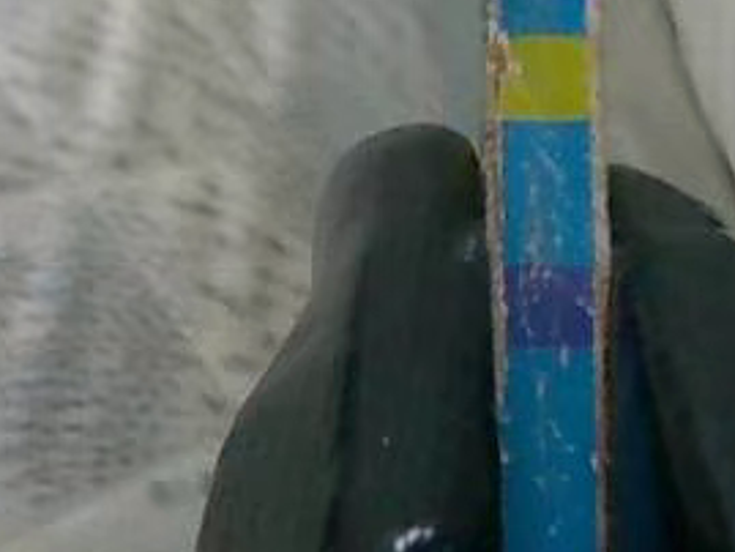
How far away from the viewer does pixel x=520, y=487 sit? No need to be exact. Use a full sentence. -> The camera sees pixel x=520, y=487 at a depth of 66 mm.
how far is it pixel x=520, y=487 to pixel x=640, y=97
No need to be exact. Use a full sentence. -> In the real scene, pixel x=520, y=487 and pixel x=640, y=97 are separated by 625 mm, point to point.
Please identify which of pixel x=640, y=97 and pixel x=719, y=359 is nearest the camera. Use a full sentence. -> In the comparison between pixel x=640, y=97 and pixel x=719, y=359, the closer to the camera is pixel x=719, y=359.
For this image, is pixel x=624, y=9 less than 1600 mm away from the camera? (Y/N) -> Y
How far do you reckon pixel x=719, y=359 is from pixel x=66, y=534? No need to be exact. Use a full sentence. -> The segment joining pixel x=719, y=359 and pixel x=66, y=534 has a length of 269 mm.
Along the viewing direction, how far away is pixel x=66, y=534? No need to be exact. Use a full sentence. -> From where the picture was taken, pixel x=66, y=534 is about 307 mm away.
